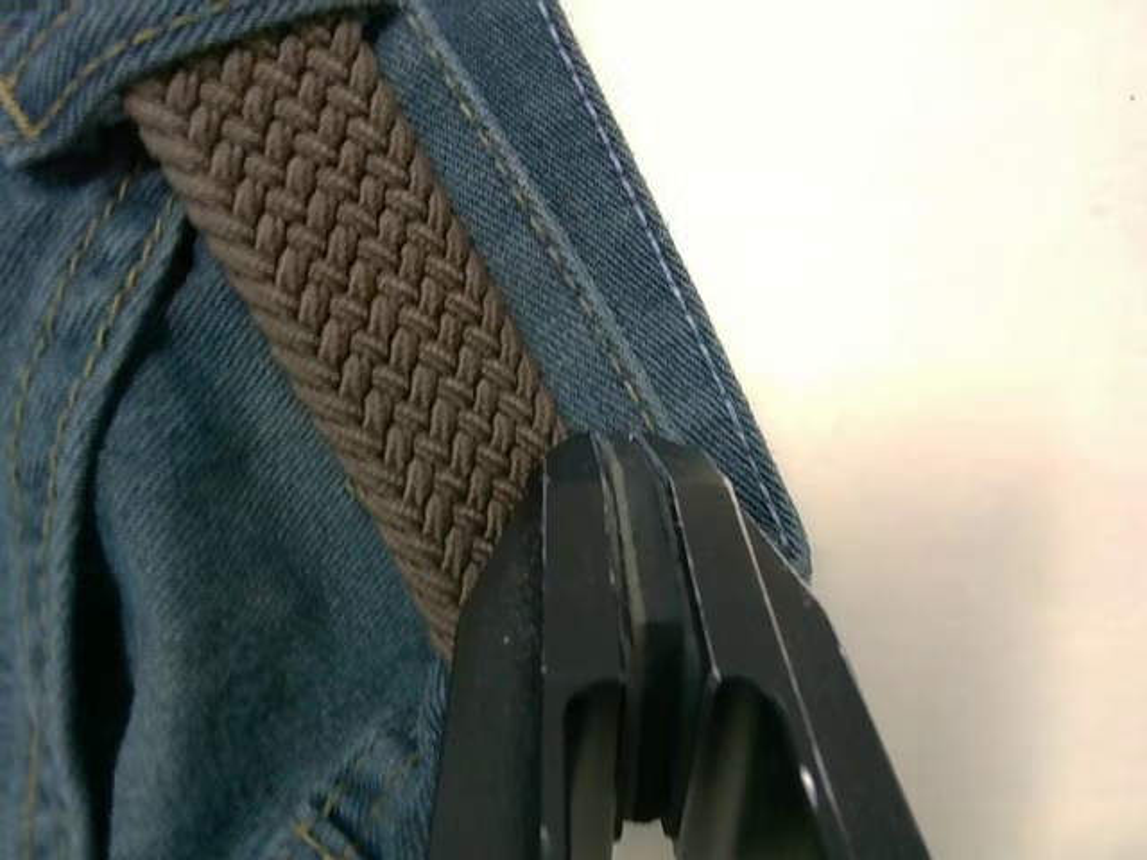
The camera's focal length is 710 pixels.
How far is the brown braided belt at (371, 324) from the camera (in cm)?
8.9
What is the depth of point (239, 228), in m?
0.081
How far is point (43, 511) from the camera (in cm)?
8.5
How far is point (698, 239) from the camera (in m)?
0.106
